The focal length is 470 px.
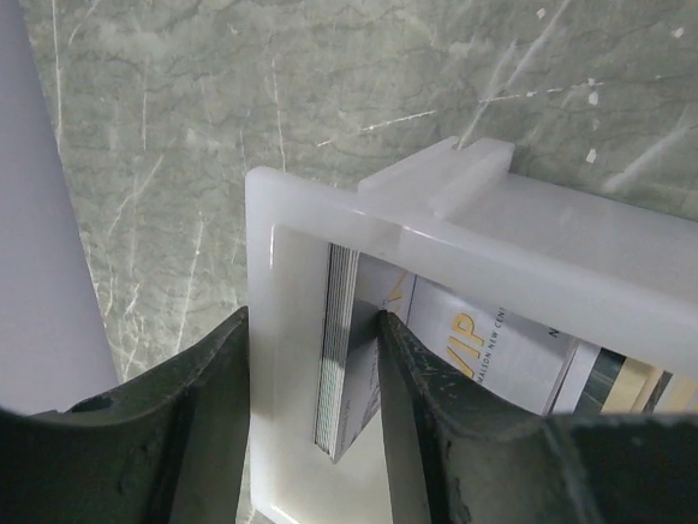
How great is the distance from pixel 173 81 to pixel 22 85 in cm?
14.7

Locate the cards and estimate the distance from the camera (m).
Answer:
(341,333), 0.132 m

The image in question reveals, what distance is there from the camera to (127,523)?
0.06m

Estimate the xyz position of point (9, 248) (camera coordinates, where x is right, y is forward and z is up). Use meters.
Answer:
(-0.230, 0.311, 0.009)

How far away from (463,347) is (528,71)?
0.09m

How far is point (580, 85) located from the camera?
13.2 centimetres

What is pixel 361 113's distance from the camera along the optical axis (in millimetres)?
172

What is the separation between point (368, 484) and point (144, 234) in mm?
200

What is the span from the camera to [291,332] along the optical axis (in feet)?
0.41

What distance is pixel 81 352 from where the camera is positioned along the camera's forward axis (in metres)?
0.38

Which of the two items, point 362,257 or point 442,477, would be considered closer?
point 442,477

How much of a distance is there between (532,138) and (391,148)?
0.161 feet

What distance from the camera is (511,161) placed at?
0.15 metres

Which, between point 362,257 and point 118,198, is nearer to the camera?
point 362,257

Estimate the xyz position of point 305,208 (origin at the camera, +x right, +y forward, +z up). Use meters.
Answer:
(-0.009, 0.101, 0.011)

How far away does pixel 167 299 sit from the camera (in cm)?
29.4

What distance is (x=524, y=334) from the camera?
144 millimetres

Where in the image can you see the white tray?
(473, 228)

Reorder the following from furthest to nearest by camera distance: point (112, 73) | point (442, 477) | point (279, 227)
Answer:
point (112, 73)
point (279, 227)
point (442, 477)
